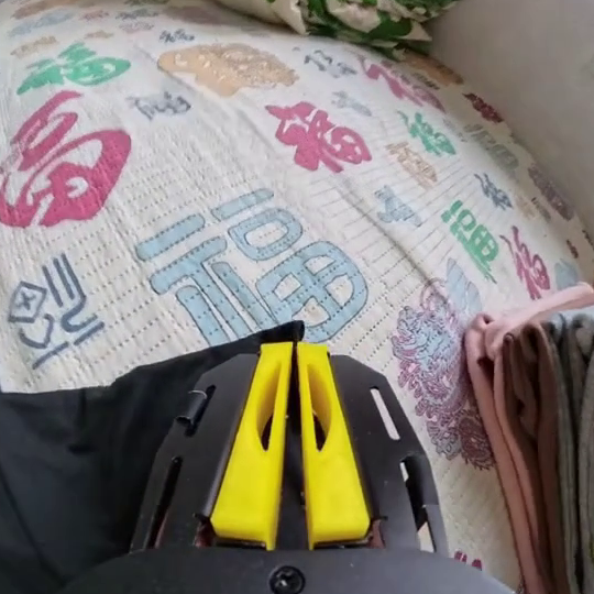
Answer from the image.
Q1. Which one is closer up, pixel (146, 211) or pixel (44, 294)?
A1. pixel (44, 294)

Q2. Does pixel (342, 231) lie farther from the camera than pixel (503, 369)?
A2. yes

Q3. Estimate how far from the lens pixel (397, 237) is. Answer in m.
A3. ~0.339 m

